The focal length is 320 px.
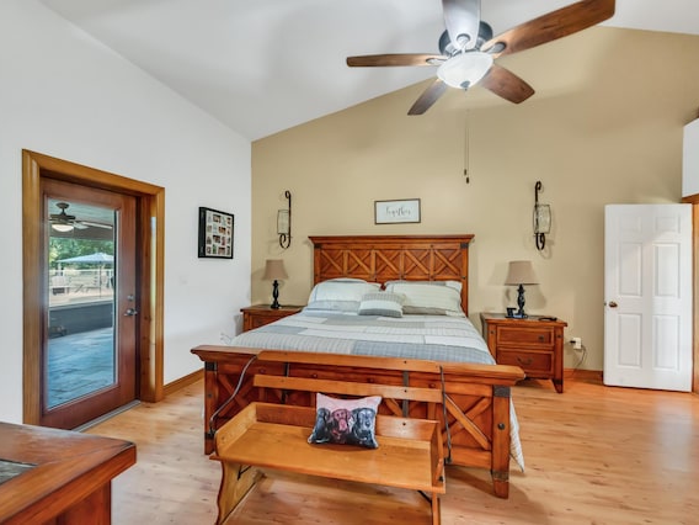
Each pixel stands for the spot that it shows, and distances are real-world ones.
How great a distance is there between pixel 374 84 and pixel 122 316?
3587mm

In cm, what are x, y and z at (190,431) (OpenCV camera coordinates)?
(-123, 132, 259)

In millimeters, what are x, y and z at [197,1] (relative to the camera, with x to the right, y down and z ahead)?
(-1058, -1823, 2331)

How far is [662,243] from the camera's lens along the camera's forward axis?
321 centimetres

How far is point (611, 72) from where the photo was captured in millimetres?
3456

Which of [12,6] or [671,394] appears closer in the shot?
[12,6]

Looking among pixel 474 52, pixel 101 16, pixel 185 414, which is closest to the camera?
pixel 474 52

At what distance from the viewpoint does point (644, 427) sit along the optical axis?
2527 millimetres

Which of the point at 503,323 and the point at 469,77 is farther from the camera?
the point at 503,323

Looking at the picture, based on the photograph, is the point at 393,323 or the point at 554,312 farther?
the point at 554,312

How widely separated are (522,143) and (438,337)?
9.10 ft

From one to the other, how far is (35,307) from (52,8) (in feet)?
6.52

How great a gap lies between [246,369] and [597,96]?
14.8 ft

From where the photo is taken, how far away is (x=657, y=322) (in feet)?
10.6

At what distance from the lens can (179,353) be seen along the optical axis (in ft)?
11.2

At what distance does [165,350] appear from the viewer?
3.25 m

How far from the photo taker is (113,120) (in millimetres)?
2722

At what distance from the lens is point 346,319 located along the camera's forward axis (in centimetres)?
299

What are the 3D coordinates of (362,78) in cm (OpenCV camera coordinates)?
(15, -208, 367)

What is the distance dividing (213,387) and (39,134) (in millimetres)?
2017

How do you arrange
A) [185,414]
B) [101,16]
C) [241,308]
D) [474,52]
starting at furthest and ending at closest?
1. [241,308]
2. [185,414]
3. [101,16]
4. [474,52]

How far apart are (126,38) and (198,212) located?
62.7 inches

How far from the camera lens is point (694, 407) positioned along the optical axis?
9.33ft
